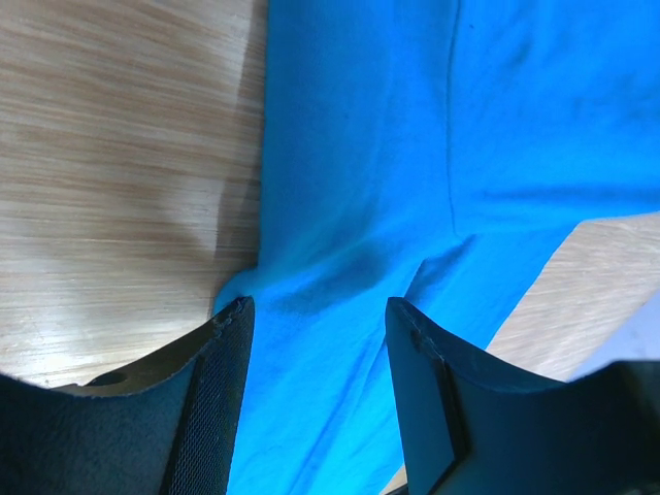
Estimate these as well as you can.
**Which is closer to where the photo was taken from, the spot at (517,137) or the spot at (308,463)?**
spot at (517,137)

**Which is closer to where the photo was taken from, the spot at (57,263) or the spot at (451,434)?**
spot at (451,434)

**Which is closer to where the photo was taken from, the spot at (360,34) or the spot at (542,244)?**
spot at (360,34)

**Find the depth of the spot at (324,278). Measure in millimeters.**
161

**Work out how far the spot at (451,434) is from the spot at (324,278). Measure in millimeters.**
94

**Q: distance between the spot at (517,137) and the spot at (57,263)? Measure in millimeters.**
167

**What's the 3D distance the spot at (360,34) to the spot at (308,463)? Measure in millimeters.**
276

